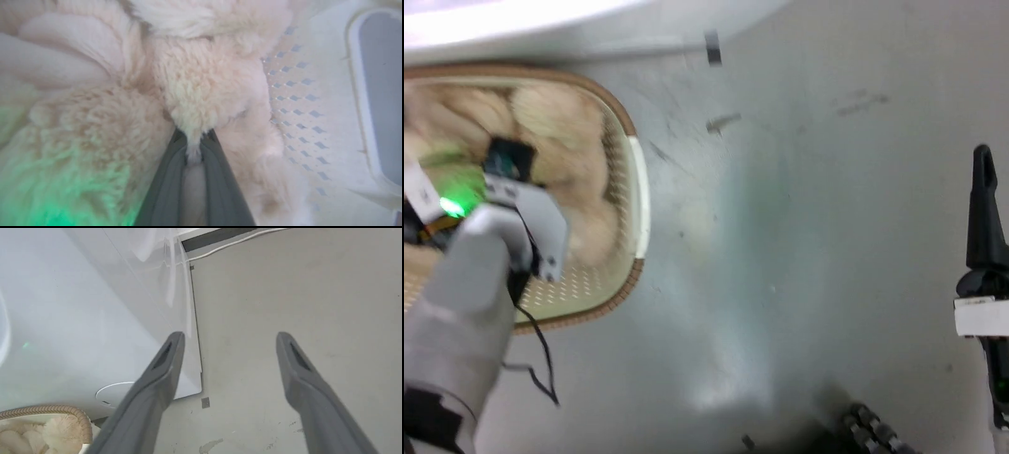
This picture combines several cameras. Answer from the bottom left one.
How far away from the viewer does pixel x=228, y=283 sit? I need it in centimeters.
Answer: 65.0 cm.
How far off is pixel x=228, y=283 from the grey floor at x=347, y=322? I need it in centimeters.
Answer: 32.7 cm.
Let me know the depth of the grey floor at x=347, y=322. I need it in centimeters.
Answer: 46.5 cm.
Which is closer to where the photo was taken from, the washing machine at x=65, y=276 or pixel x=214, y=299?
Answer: The washing machine at x=65, y=276.
